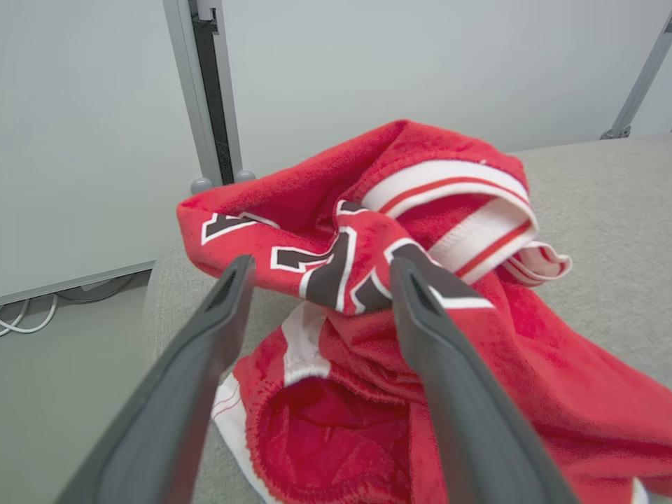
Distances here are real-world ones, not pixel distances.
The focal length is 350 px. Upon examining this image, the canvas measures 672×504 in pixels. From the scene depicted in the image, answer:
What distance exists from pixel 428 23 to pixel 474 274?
0.624 m

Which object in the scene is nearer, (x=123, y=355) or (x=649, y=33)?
(x=123, y=355)

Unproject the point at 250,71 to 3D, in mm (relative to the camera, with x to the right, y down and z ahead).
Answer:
(-138, -290, 535)

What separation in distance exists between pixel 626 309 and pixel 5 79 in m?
0.720

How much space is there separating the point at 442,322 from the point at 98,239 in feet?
2.290

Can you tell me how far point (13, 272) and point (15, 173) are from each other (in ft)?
0.661

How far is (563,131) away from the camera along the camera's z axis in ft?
3.042

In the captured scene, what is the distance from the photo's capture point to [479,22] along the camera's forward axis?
0.627 meters

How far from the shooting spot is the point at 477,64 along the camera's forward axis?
685mm

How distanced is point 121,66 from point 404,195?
522 mm

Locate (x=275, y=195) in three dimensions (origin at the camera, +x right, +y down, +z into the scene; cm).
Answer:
(-2.9, -2.7, 15.9)

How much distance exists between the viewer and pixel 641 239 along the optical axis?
0.998ft

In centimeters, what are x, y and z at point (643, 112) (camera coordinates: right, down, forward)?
(88.1, -40.0, 95.9)

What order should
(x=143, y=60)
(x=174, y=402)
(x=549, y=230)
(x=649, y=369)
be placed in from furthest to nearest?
(x=143, y=60)
(x=549, y=230)
(x=649, y=369)
(x=174, y=402)

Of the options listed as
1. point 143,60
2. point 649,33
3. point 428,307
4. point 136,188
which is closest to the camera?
point 428,307

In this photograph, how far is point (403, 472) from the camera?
5.64 inches

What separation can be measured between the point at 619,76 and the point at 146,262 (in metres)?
1.229

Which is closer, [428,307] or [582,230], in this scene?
[428,307]

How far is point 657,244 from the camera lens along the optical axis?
30.0cm

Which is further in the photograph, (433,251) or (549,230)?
(549,230)

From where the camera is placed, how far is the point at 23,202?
513 mm

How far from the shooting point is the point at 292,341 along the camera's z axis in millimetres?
171

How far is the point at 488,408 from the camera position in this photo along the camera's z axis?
63 mm
